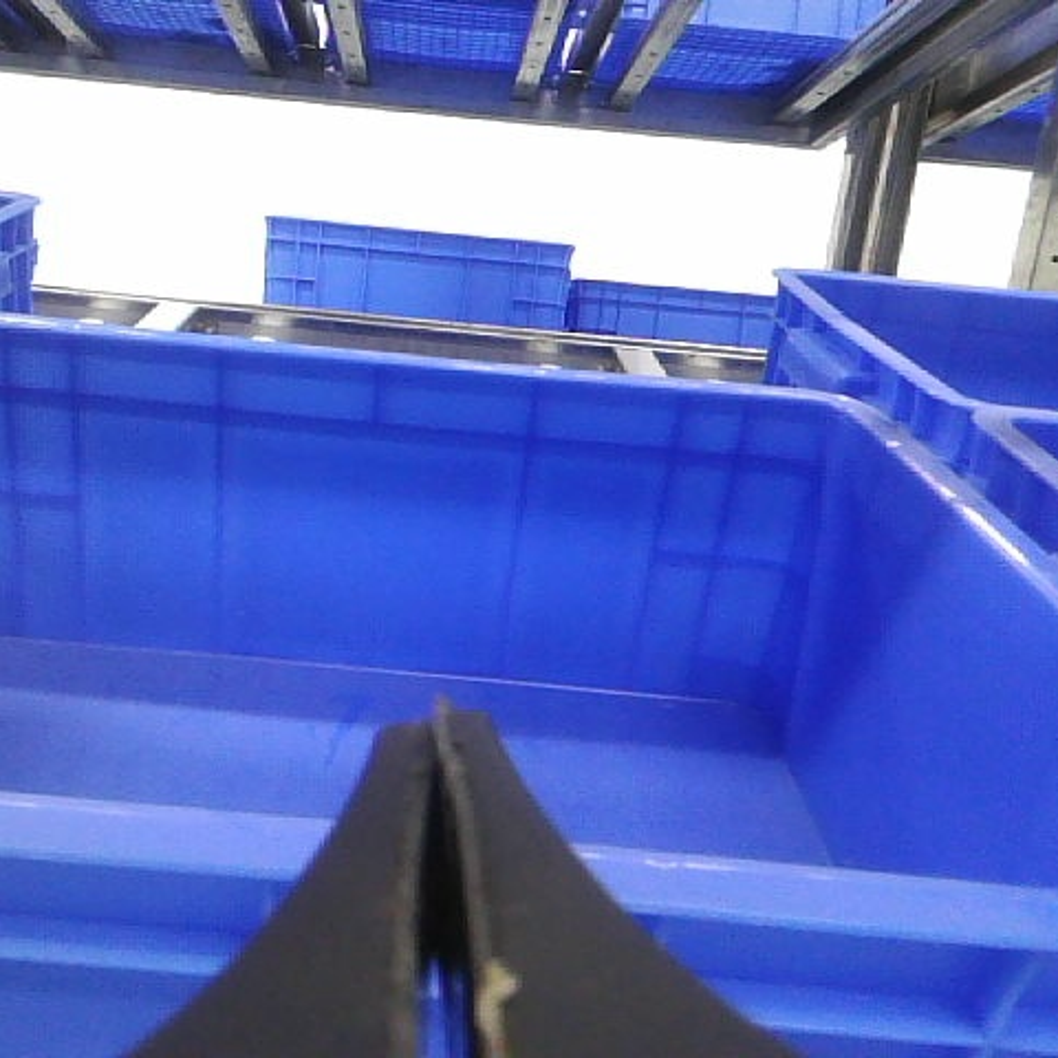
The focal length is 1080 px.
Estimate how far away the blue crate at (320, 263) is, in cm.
152.1
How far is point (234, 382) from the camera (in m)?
0.477
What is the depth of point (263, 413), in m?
0.482
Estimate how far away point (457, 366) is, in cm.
47.7
